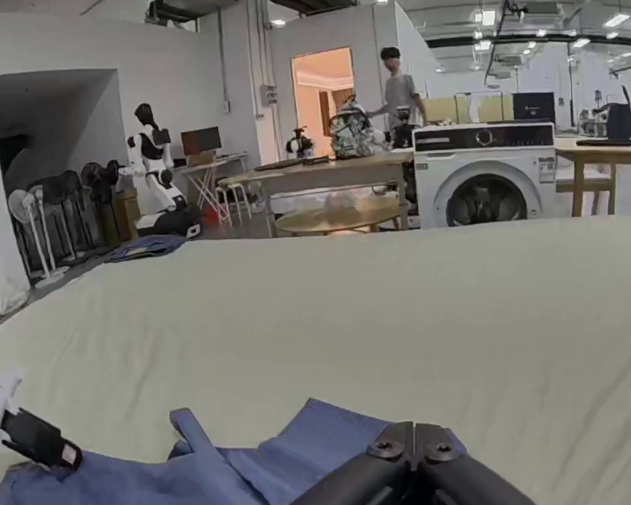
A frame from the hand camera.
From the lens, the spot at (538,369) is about 16 inches away.
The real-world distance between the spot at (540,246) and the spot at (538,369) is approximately 19 inches.
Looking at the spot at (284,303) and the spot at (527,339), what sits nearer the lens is the spot at (527,339).
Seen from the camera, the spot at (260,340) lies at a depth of 25 inches.
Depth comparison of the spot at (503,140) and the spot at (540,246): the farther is the spot at (503,140).
